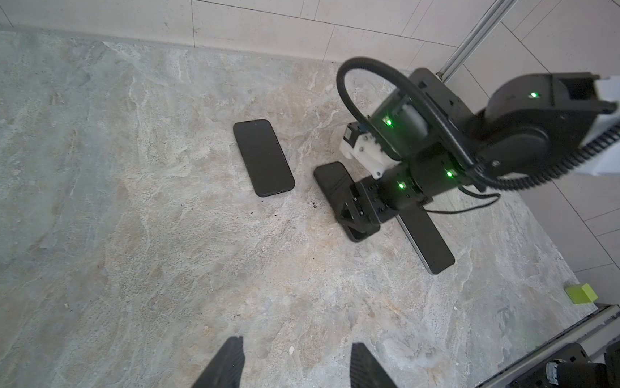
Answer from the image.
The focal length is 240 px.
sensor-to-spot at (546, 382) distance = 406 millimeters
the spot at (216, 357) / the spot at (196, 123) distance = 434 millimeters
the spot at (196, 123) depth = 434 millimeters
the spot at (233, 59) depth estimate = 552 millimeters
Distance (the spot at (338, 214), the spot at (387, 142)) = 173 millimeters
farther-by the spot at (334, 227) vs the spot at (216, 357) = 350 millimeters
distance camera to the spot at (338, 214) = 429 millimeters
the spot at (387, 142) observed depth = 285 millimeters
